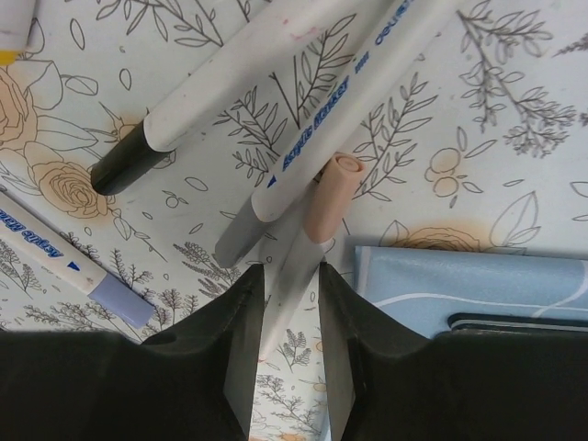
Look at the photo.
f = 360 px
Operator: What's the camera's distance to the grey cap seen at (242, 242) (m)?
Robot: 0.138
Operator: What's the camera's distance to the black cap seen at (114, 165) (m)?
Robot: 0.112
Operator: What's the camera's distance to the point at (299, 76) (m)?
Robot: 0.101
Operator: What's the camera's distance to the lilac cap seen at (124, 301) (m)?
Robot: 0.167
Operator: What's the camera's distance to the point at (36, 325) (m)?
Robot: 0.200
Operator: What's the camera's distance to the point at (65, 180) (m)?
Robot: 0.132
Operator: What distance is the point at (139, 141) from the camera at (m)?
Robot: 0.107
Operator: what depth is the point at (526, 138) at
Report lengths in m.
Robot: 0.108
